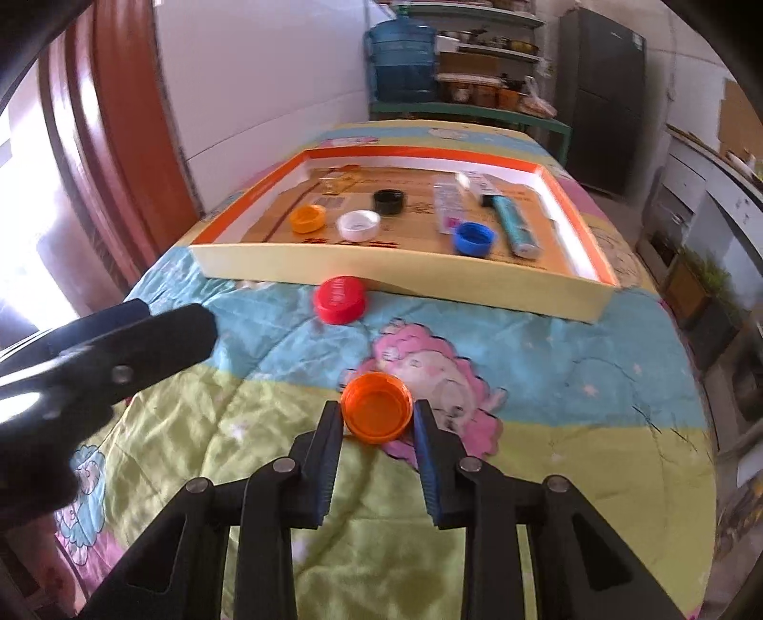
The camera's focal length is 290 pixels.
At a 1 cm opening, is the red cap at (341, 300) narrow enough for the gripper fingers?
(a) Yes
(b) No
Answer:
b
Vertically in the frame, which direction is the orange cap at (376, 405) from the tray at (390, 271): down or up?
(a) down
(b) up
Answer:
a
